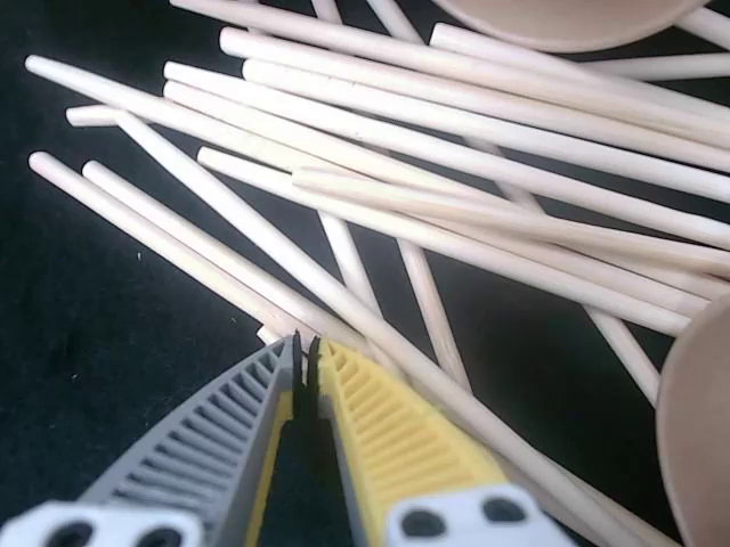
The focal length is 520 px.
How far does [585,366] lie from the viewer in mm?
134

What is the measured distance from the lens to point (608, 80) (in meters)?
0.13

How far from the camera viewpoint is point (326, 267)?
0.464 feet

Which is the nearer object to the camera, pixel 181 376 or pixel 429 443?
pixel 429 443

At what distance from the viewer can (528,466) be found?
4.90 inches

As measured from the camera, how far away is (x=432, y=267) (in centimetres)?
13.9

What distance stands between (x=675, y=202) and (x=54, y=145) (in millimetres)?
171

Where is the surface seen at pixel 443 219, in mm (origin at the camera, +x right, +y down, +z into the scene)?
(24, -12, 136)

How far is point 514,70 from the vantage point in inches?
5.35

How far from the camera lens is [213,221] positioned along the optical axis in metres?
0.14

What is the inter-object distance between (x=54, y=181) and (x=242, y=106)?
0.06 meters

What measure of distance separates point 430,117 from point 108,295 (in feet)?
0.33

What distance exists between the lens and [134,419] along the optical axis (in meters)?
0.14

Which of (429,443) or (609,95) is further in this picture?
(609,95)

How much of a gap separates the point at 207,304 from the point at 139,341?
0.84 inches

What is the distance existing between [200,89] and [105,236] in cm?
4.9

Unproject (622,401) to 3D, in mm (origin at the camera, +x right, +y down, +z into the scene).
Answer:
(69, 34, 133)

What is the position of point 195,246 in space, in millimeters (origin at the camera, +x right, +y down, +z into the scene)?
(-43, -5, 141)

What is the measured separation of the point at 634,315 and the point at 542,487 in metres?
0.05

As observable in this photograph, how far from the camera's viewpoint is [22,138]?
15.1 centimetres
